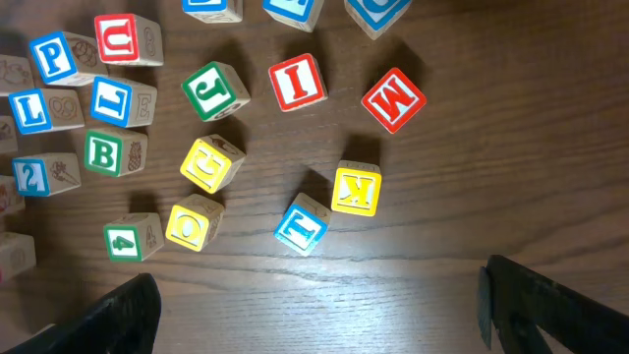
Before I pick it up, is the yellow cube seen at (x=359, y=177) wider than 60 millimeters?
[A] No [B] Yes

[A]

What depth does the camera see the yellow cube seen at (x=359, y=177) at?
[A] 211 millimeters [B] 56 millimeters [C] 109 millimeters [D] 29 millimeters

[A]

